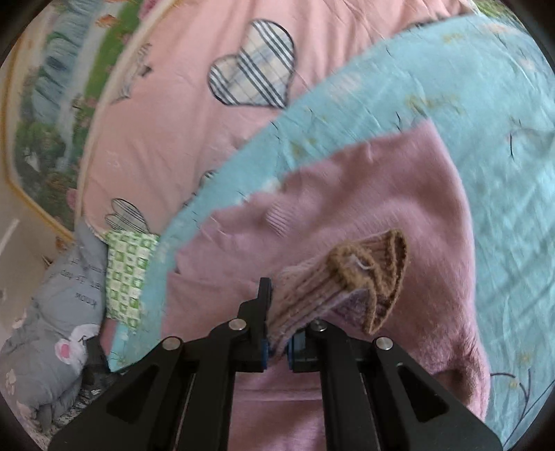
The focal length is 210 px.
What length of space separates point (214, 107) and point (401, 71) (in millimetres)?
336

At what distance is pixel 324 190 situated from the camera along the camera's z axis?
21.4 cm

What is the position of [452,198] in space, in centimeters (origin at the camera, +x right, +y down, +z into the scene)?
(11.6, -2.1, 10.3)

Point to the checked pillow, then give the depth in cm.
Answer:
[125,273], 57.2 cm

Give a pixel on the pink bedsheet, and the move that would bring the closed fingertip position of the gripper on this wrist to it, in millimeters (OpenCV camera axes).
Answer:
[166,115], offset (-225, -273, 222)

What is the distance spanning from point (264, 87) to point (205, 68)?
0.12m

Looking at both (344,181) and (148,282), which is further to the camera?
(148,282)

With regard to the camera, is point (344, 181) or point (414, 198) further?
point (344, 181)

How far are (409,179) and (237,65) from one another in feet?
1.18

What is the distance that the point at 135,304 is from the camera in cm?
54.8

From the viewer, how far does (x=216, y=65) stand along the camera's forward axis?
30.1cm

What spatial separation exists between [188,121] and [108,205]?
403 mm

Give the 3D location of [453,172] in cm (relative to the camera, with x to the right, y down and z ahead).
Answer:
(12.9, -4.2, 11.0)

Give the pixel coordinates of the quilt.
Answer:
(502, 173)

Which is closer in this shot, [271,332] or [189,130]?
[271,332]

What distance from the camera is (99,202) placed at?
0.51 metres

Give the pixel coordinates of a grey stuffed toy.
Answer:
[58,312]

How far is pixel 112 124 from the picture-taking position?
0.35 m

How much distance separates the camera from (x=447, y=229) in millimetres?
98

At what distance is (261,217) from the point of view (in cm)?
27.4

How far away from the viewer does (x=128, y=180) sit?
0.45 metres
